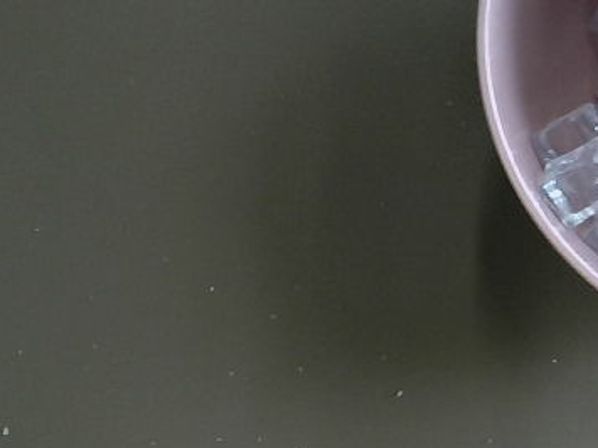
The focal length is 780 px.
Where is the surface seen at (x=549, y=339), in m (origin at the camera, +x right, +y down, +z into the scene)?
(0.106, 0.049, 0.319)

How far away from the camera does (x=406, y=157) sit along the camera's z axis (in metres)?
0.34

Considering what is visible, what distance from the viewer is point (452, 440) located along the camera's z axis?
32.7 cm

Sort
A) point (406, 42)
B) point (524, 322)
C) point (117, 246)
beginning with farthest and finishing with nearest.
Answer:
point (117, 246) > point (406, 42) > point (524, 322)

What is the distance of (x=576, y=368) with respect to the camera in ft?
1.03

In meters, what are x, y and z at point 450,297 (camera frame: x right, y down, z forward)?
(0.066, 0.032, 0.331)

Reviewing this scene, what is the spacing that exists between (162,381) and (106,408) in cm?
3.0

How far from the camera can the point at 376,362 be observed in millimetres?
338

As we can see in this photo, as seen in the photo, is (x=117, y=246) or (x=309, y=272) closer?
(x=309, y=272)

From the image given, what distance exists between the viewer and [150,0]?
0.38m

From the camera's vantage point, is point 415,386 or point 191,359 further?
point 191,359

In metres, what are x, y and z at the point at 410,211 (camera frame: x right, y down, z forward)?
(0.049, -0.006, 0.338)

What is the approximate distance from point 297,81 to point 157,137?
70 mm

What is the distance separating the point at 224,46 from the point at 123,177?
76mm

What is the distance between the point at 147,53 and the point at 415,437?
0.21 metres

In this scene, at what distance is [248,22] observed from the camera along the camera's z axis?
36.2 cm

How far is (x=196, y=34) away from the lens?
0.37 meters

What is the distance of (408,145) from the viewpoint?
340mm

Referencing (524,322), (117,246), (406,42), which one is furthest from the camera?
(117,246)

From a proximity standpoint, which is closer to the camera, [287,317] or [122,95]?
[287,317]

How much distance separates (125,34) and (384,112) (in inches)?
5.03

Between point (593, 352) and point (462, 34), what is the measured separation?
14.8 centimetres

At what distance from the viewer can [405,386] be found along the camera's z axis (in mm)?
334
